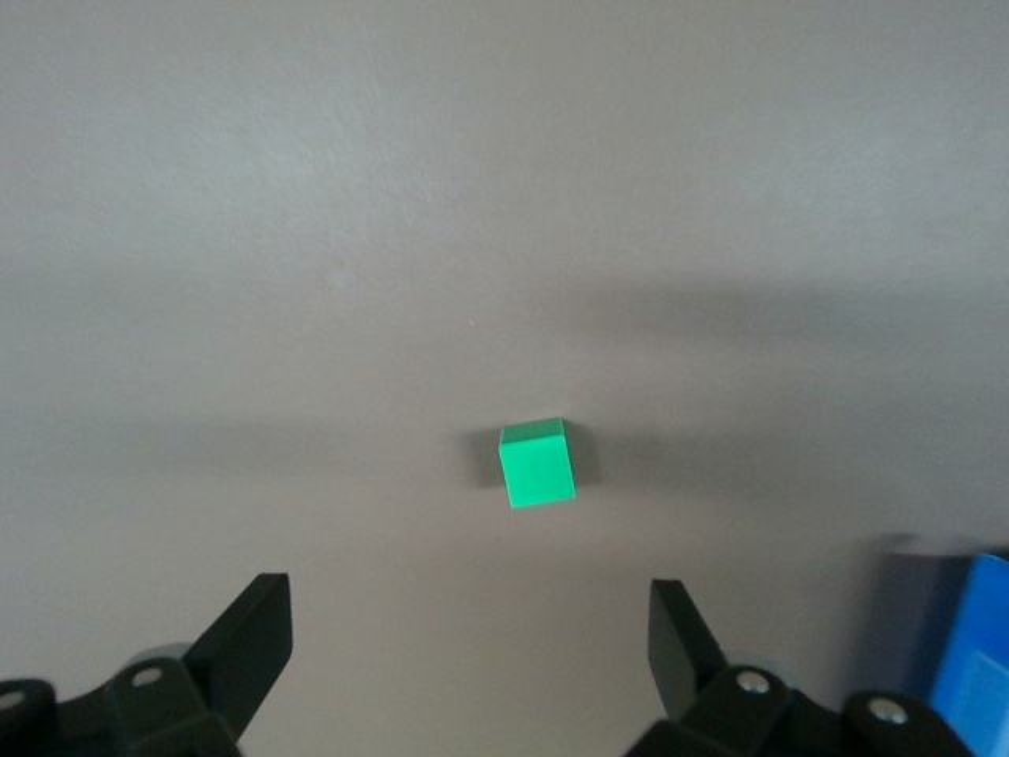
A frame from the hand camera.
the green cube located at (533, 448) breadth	3.3 centimeters
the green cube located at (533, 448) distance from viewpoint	31.0 centimeters
